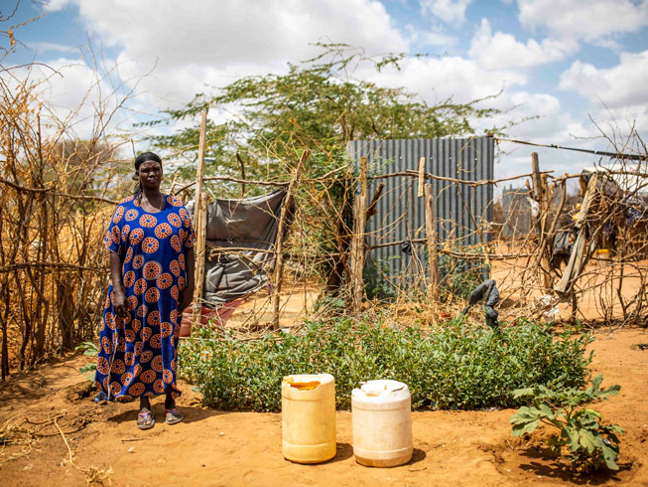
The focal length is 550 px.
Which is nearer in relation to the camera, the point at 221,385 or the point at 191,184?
the point at 221,385

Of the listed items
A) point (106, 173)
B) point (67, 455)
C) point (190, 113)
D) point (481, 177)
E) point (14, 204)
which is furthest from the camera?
point (190, 113)

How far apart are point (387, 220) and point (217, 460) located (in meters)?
5.57

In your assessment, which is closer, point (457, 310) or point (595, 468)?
point (595, 468)

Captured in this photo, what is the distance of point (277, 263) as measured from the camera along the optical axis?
5401 millimetres

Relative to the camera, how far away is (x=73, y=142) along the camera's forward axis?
537 cm

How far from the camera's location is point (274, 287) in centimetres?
539

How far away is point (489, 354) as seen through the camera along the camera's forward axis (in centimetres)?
401

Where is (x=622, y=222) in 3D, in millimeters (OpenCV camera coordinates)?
(4040, -289, 7274)

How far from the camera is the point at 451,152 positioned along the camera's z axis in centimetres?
831

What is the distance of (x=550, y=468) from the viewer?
290 cm

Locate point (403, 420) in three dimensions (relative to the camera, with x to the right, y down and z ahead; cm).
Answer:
(43, 96, 294)

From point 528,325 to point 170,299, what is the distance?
2.77m

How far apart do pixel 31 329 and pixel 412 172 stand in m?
4.36

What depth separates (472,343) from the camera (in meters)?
4.15

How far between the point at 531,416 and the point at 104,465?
7.90 ft

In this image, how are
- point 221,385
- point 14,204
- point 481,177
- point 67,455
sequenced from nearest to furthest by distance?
1. point 67,455
2. point 221,385
3. point 14,204
4. point 481,177

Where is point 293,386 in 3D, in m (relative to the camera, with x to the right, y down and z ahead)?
(-0.18, 0.83, 3.19)

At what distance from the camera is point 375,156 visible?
771cm

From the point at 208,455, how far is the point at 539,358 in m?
2.48

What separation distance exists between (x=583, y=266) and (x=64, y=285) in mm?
5582

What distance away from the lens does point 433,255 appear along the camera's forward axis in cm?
614
